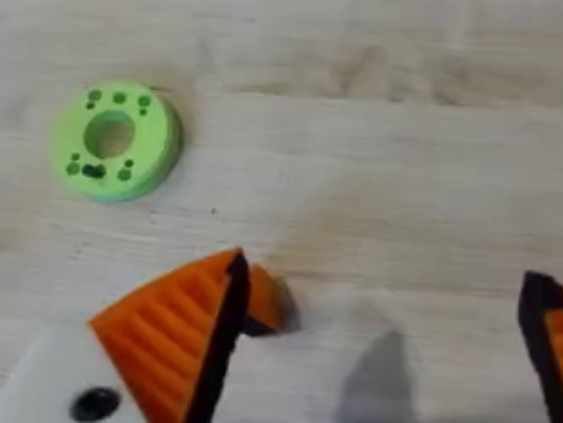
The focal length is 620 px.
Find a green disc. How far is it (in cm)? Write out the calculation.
Position in the image: (116, 130)
Opposite edges: (52, 141), (178, 141)
Apparent span = 178 - 52 = 126 px
True span ~ 9.1 cm
Distance = focal length * true span / apparent span = 620 * 9.1 / 126 = 44.8 cm
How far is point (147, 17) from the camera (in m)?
0.49
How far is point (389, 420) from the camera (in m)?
0.39
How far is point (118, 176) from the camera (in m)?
0.43
